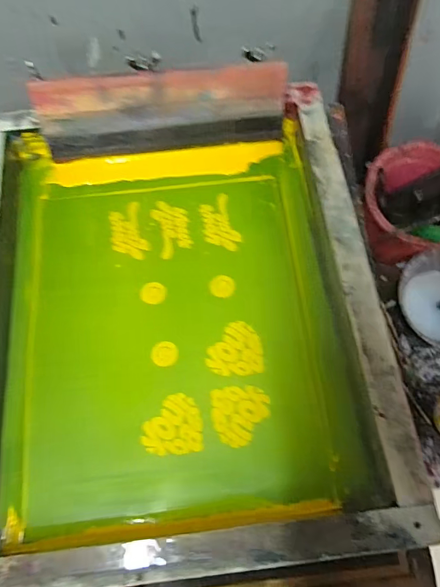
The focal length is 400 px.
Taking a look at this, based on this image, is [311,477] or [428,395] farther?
[428,395]

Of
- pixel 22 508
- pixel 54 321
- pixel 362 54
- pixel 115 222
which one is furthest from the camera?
pixel 362 54

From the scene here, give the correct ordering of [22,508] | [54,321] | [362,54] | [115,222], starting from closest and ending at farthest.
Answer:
[22,508] < [54,321] < [115,222] < [362,54]

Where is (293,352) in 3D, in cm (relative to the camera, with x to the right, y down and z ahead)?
(7.6, 6.2, 41.3)

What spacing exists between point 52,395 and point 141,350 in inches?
3.81

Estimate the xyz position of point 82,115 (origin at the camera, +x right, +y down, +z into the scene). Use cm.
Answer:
(-15.6, -20.0, 47.7)

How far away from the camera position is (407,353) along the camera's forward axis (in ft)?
2.010

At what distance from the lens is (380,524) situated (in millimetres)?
304

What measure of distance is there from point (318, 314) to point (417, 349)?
0.284 m

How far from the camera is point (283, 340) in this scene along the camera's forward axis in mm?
420

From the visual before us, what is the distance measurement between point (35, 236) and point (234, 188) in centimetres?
24.1

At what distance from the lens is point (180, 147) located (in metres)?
0.514

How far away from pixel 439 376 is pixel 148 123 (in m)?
0.538

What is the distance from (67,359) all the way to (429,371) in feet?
1.698

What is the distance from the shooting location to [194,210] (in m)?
0.487

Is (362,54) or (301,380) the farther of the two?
(362,54)

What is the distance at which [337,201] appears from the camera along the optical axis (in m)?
0.440

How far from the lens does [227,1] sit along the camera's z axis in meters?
0.655

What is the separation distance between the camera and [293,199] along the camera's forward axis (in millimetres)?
491

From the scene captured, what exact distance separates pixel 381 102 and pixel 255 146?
0.221 m

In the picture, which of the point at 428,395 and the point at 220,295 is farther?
the point at 428,395

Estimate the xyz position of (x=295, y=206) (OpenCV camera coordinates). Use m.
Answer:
(0.089, -0.100, 0.487)

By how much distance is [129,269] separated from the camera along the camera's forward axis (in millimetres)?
451
